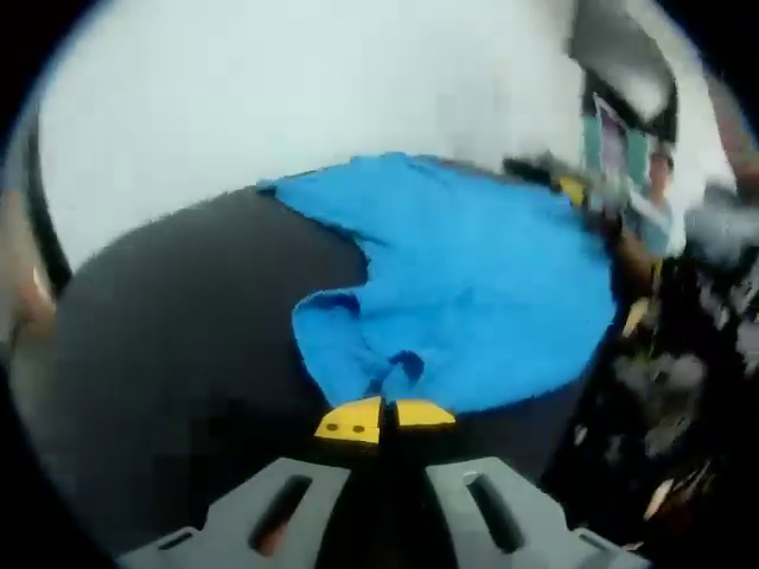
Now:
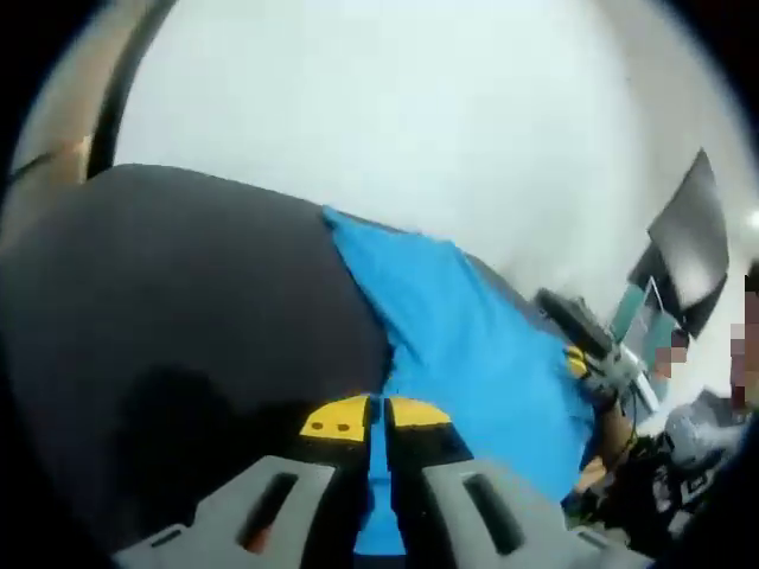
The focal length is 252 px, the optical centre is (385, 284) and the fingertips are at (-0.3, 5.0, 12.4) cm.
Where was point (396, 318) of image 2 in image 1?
[363, 229]
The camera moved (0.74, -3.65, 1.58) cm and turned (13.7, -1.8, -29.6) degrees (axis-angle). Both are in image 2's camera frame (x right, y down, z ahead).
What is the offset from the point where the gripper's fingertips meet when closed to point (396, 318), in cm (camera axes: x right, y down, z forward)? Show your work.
In image 1: (363, 229)
Lens distortion: small
With the camera's turn undone = (363, 229) rotated by (-13.7, 1.8, 29.6) degrees = (385, 286)
Parallax in y = 286 - 318 = -32 px
Pixels from centre = 286 - 284 = 2 px
Depth = (focal length * move down - pixels from centre * move ahead) / parallax = (252 * (-3.65) - 2 * 1.58) / (-32) = (-919.8 - 3.16) / (-32) = -922.96 / (-32) = 28.8 cm
Right of the camera = (x - centre x) * depth / focal length = (396 - 385) * 28.8 / 252 = 1.3 cm
Down from the camera = (y - centre y) * depth / focal length = (318 - 284) * 28.8 / 252 = 3.9 cm
From the fingertips = (right, down, depth) - fingertips = (1.3, 3.9, 28.8) - (-0.3, 5.0, 12.4) = (1.6, -1.1, 16.4) cm
If I closed now, would that point be between the fingertips? no
